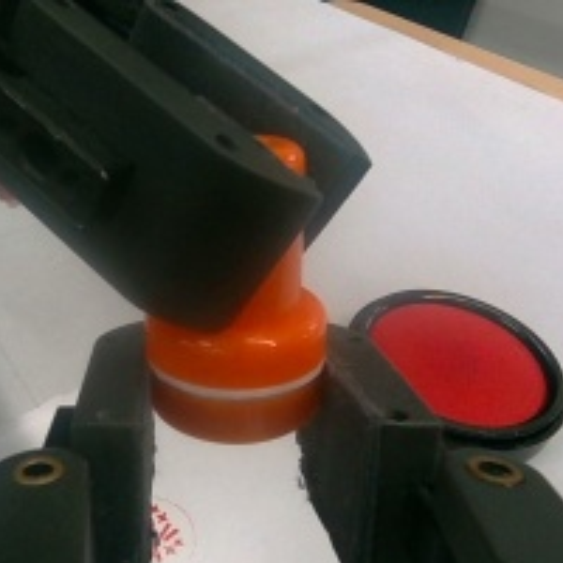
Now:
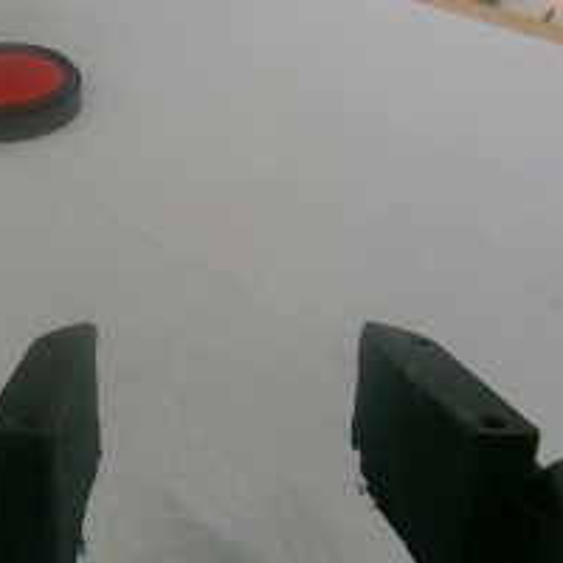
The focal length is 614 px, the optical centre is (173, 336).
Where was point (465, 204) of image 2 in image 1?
out of view
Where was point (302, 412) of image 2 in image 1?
out of view
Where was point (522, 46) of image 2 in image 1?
out of view
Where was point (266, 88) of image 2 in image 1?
out of view
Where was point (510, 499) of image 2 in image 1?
on the gripper
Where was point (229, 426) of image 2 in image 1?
out of view
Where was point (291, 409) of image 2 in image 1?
out of view
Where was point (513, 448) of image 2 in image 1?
on the gripper
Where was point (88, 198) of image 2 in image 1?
out of view
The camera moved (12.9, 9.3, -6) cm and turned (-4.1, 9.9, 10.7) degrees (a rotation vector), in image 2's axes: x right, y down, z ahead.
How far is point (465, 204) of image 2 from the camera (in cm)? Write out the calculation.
In image 1: out of view, so can't triangulate
Depth ≈ 23.6 cm
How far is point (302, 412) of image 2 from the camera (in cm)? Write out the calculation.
In image 1: out of view, so can't triangulate
Depth ≈ 16.5 cm
